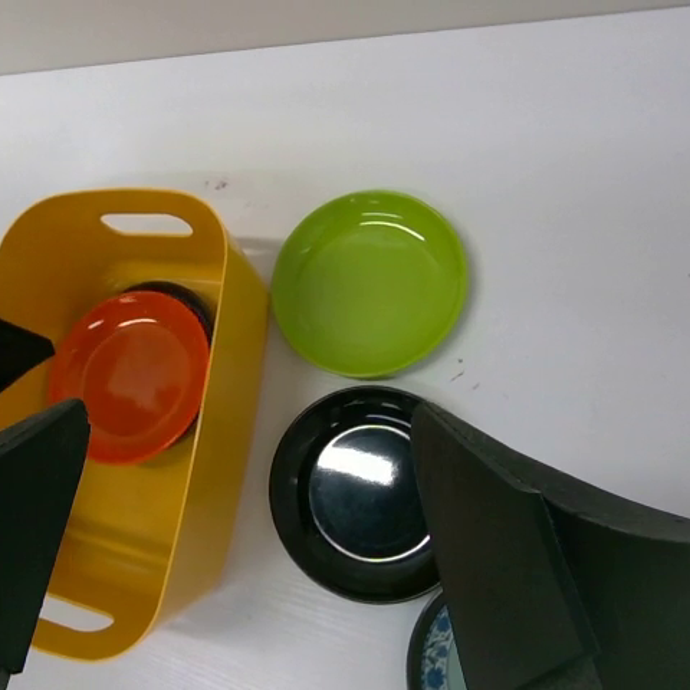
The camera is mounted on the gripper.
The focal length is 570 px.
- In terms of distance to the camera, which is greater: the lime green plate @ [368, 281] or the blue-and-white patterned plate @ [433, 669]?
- It would be the lime green plate.
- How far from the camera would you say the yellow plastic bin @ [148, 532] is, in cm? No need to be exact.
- I'd estimate 47 centimetres.
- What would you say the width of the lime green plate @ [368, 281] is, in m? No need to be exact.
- My estimate is 0.15 metres.
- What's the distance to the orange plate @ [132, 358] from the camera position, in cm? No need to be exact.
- 49 centimetres, roughly.
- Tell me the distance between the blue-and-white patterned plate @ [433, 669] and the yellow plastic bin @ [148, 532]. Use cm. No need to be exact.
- 24 centimetres
